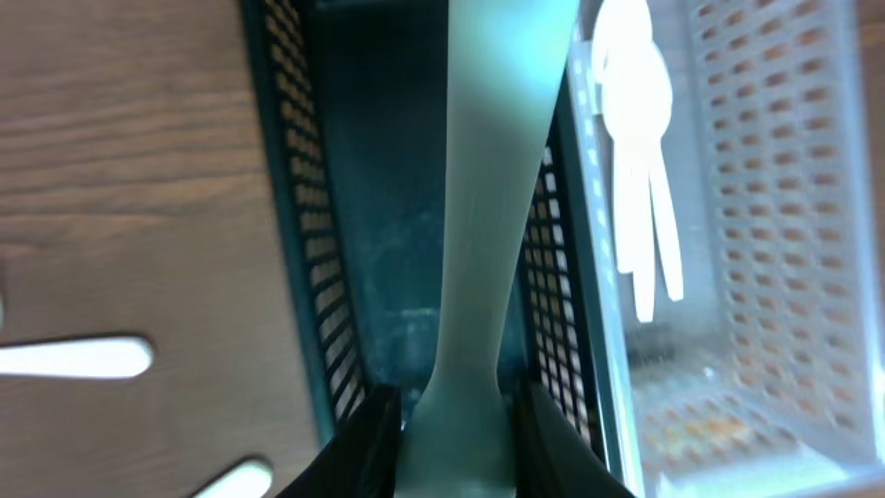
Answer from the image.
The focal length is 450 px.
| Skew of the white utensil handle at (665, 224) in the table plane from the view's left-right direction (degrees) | 78° |
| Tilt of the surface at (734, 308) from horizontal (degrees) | 84° |
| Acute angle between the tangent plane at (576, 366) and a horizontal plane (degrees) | 86° |
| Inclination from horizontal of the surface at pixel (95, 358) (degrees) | 1° |
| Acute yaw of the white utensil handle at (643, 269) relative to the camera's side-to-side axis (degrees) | 86° |
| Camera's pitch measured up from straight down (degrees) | 6° |
